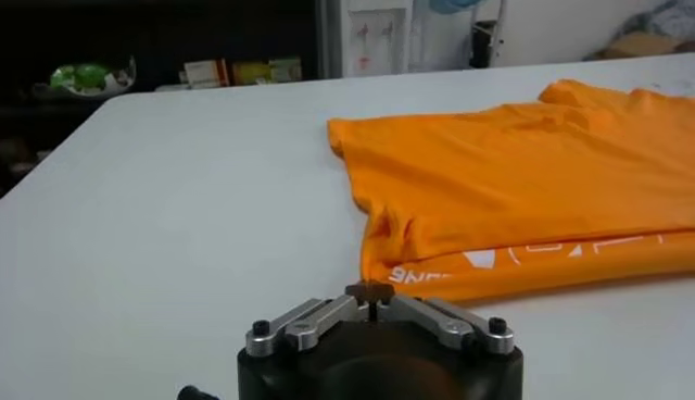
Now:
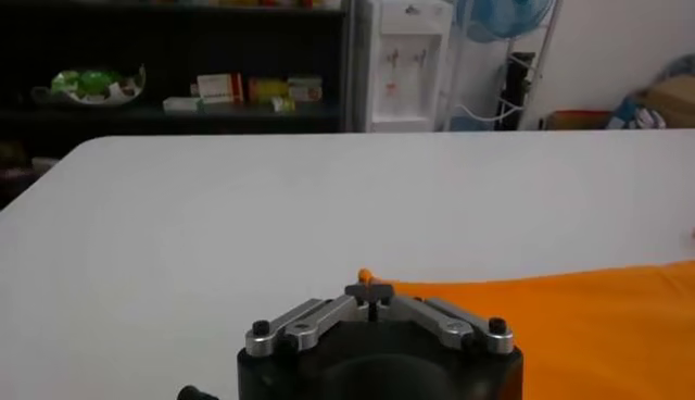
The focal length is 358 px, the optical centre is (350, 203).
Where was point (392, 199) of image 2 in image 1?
[344, 116]
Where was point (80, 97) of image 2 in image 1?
[78, 90]
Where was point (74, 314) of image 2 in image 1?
[137, 180]
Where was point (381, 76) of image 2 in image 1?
[354, 51]
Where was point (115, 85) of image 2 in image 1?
[110, 76]
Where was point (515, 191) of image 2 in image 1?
[434, 106]
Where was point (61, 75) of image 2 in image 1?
[59, 70]
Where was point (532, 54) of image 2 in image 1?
[493, 22]
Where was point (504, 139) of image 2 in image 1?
[436, 77]
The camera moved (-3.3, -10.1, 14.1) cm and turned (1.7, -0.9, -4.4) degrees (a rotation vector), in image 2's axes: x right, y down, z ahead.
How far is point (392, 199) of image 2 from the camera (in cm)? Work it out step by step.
Match in image 1: (344, 116)
Lens distortion: small
With the camera's turn undone = (344, 116) rotated by (-1.7, 0.9, 4.4) degrees = (356, 127)
Shift in y = 127 − 199 = -72 px
Pixels from centre = 127 − 203 = -76 px
Depth = (focal length × move down − pixels from centre × move ahead) ÷ shift = (358 × (-10.1) − (-76) × 14.1) ÷ (-72) = (-3615.8 − (-1071.6)) ÷ (-72) = -2544.2 ÷ (-72) = 35.3 cm
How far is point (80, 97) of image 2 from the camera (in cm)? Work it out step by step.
Match in image 1: (78, 90)
Lens distortion: small
With the camera's turn undone = (78, 90) rotated by (-1.7, 0.9, 4.4) degrees = (98, 83)
Shift in x = 98 − 80 = 18 px
Pixels from centre = 98 − 350 = -252 px
Depth = (focal length × move right − pixels from centre × move ahead) ÷ shift = (358 × (-3.3) − (-252) × 14.1) ÷ 18 = (-1181.4 − (-3553.2)) ÷ 18 = 2371.8 ÷ 18 = 131.8 cm
